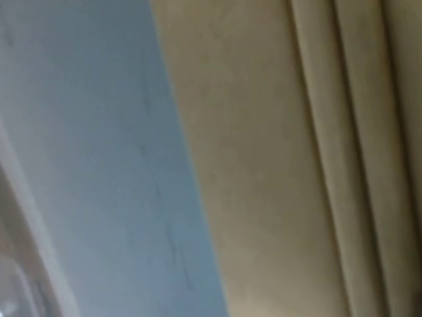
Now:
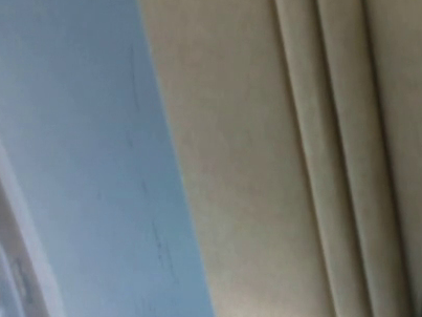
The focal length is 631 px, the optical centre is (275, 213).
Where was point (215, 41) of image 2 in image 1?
[238, 78]
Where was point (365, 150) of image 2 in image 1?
[390, 185]
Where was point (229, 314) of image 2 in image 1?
out of view
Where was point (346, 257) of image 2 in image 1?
[370, 288]
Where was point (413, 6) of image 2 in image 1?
out of view
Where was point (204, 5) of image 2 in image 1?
[228, 43]
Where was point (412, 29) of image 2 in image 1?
out of view
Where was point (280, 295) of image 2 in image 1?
out of view
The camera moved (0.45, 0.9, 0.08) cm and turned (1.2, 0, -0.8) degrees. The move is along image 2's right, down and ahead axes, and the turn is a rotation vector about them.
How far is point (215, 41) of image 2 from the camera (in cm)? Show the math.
Match in image 1: (238, 78)
Lens distortion: small
Without the rotation = (238, 78) rotated by (-1.2, 0, 0.8) degrees = (240, 91)
Disparity in y = 91 - 41 = 50 px
Pixels from centre = 91 - 213 = -122 px
Depth = (focal length · move down - pixels from centre · move ahead) / disparity = (631 · 0.9 - (-122) · 0.08) / 50 = (567.9 - (-9.76)) / 50 = 577.66 / 50 = 11.6 cm
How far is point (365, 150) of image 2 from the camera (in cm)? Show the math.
Match in image 1: (390, 185)
Lens distortion: small
Without the rotation = (390, 185) rotated by (-1.2, 0, 0.8) degrees = (390, 200)
Disparity in y = 200 - 150 = 50 px
Pixels from centre = 200 - 213 = -13 px
Depth = (focal length · move down - pixels from centre · move ahead) / disparity = (631 · 0.9 - (-13) · 0.08) / 50 = (567.9 - (-1.04)) / 50 = 568.94 / 50 = 11.4 cm
